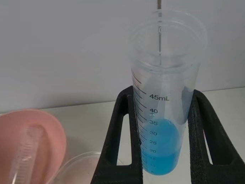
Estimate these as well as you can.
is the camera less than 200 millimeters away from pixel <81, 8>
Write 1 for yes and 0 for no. 0
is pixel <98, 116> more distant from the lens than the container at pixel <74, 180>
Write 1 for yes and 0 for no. 1
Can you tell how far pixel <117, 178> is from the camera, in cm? About 7.5 centimeters
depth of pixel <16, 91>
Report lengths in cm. About 41.8 centimeters
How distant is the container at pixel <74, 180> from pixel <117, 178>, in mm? About 303 millimeters
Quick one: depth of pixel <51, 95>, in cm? About 42.9 centimeters
